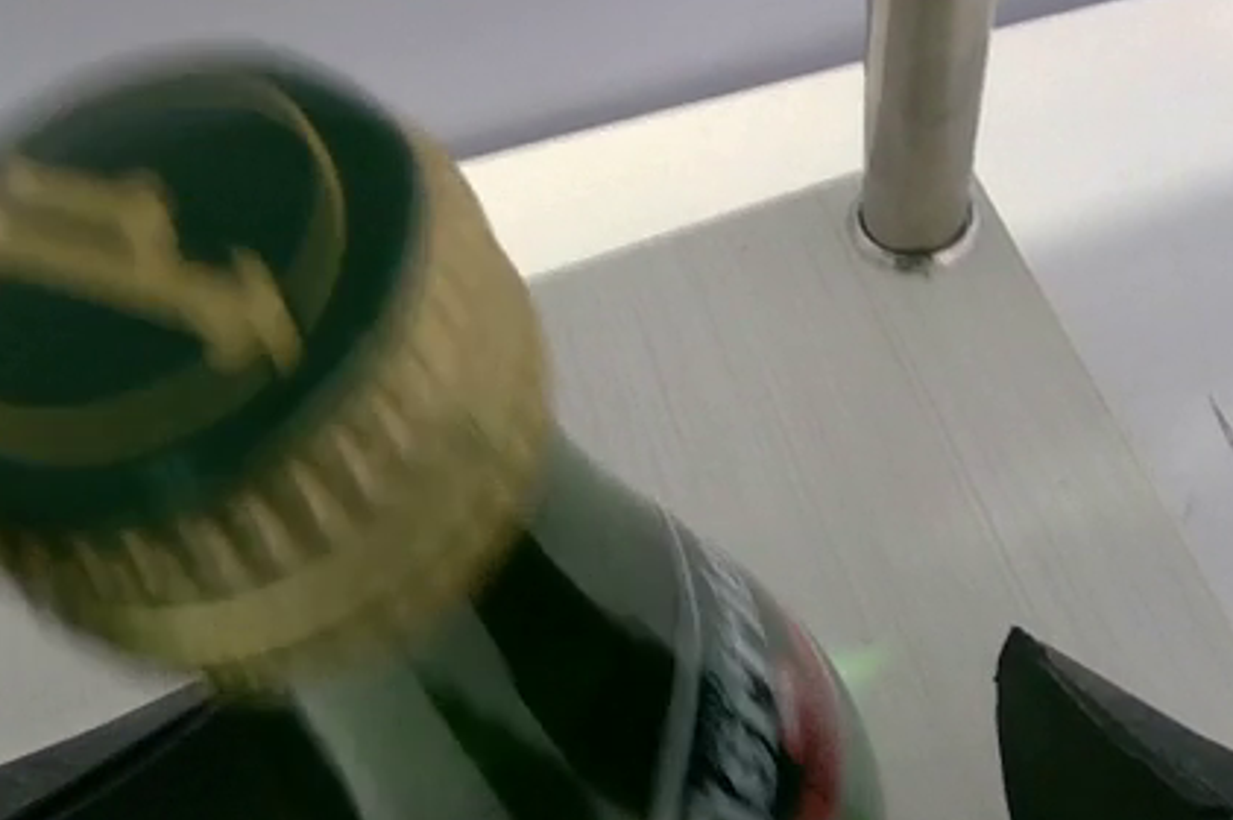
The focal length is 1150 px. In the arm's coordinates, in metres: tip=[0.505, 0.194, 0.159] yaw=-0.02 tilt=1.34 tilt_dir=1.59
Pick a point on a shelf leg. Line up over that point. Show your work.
Shelf leg: at (932, 33)
Spot straight below the gripper: (730, 789)
Offset right in the picture ≈ 0.044 m
Offset up in the picture ≈ 0.131 m
Picture right, in the arm's axes = (cos(yaw), sin(yaw)) = (cos(-0.02), sin(-0.02)) = (1.000, -0.020)
Picture up, in the arm's axes = (-sin(yaw), cos(yaw)) = (0.020, 1.000)
Move = offset right * picture right + offset up * picture up = 0.044 * (1.000, -0.020) + 0.131 * (0.020, 1.000) = (0.047, 0.130) m
Target = tip + move = (0.505, 0.194) + (0.047, 0.130) = (0.552, 0.324) m
Distance to move = sqrt(0.047^2 + 0.130^2) = 0.138 m
Lined up to begin with (within 0.02 m)? 0.138 >= 0.02, so no
